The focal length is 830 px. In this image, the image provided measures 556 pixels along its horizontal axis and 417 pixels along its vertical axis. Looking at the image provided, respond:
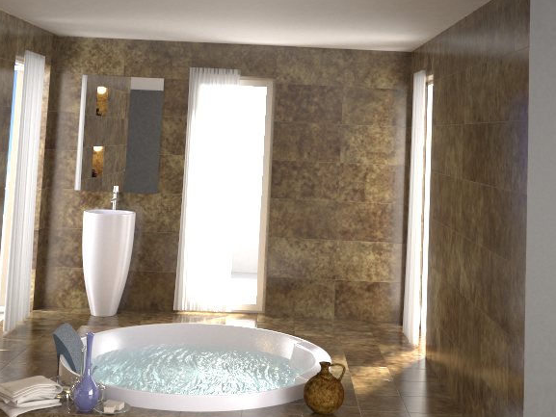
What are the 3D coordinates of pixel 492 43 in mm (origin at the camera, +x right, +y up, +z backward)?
(1231, 934, -4665)

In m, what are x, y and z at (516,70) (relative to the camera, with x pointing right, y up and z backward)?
(1.22, 0.70, -4.18)

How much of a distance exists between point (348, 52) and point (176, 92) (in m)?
1.66

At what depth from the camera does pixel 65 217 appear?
7.89 m

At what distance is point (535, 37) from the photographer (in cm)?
395

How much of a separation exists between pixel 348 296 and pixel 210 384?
2.64m

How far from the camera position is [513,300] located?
4270 mm

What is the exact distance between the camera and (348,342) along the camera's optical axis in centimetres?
712

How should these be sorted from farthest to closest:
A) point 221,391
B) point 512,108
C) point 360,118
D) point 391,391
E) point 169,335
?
1. point 360,118
2. point 169,335
3. point 391,391
4. point 221,391
5. point 512,108

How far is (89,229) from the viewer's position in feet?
24.6

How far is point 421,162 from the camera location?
22.7 ft

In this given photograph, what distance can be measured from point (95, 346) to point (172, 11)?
2396mm

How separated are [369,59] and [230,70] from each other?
1.31 meters

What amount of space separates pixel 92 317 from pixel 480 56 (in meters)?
4.29

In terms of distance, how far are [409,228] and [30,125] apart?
11.0ft

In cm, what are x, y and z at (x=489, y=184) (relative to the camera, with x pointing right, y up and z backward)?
(119, 14, -473)

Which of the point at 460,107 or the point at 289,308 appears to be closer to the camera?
the point at 460,107

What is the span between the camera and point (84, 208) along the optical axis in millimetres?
7876

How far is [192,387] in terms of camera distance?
5.44m

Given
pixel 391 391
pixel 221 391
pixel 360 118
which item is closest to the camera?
pixel 221 391

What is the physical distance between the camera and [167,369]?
581 cm

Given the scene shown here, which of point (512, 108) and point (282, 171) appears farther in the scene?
point (282, 171)
